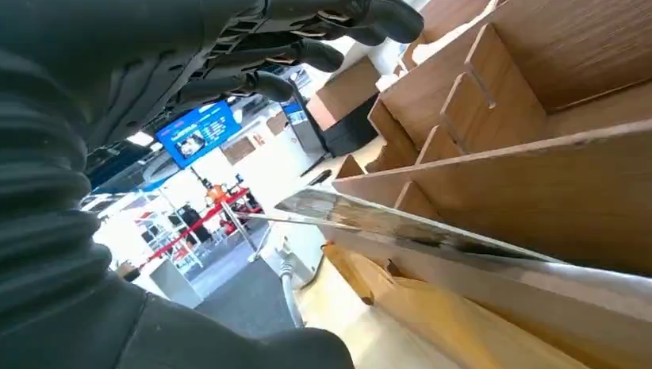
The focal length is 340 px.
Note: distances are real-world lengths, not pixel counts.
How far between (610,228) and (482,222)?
0.040 m

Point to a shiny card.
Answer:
(391, 222)

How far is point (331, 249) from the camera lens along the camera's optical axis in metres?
0.214

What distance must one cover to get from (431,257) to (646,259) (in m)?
0.047

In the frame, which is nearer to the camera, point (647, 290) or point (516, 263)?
point (647, 290)

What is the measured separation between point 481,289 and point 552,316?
0.018 meters

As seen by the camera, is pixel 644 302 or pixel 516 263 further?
pixel 516 263

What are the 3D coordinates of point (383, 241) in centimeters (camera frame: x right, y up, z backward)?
(2.1, -2.0, -12.1)

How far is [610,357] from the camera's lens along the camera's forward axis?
5.4cm

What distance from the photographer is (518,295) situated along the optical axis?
66 millimetres

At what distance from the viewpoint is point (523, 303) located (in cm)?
6.6

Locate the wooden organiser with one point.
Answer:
[549, 87]

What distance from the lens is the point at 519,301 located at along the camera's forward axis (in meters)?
0.067

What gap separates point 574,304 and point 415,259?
0.170 ft

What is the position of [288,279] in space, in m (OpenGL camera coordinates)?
(-0.035, -0.090, -0.323)

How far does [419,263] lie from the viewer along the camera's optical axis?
0.102 meters

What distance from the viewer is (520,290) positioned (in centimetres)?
6.4

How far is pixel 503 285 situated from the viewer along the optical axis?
0.225 ft
